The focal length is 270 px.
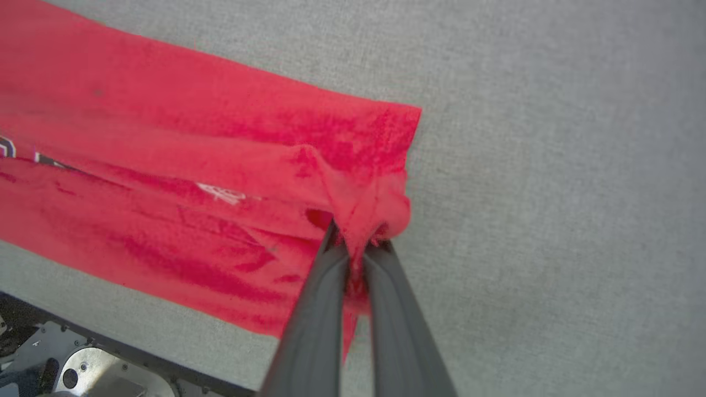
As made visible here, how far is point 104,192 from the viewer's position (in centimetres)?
15.7

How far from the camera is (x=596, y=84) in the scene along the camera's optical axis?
16.8cm

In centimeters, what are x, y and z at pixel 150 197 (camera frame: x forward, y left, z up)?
(15.7, 11.8, 0.0)

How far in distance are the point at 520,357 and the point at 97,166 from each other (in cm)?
27.6

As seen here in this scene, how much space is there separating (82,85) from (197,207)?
108 millimetres

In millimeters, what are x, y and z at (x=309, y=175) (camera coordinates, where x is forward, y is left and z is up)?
(144, 23, 12)

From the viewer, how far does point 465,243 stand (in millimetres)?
158

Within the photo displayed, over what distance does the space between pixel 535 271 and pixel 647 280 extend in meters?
0.076

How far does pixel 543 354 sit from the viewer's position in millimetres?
158

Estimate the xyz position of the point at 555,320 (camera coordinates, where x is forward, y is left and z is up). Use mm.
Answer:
(158, -123, -74)

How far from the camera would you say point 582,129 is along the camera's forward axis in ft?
0.537

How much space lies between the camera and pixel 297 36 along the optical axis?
163 millimetres

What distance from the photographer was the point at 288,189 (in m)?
0.143

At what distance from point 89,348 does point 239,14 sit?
238mm

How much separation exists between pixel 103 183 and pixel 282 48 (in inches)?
5.29

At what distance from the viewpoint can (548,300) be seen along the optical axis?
15.8cm

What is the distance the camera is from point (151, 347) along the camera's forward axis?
0.166 meters

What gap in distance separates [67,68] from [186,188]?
0.372 feet
